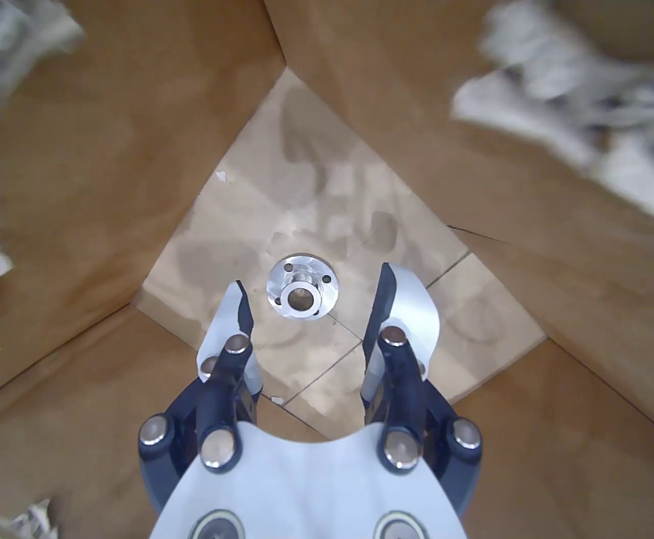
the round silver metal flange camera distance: 189 millimetres
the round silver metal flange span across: 56 millimetres
